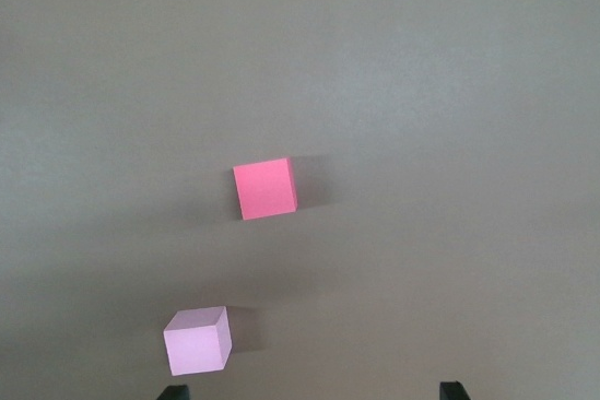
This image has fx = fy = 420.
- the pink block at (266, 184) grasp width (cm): 6.1
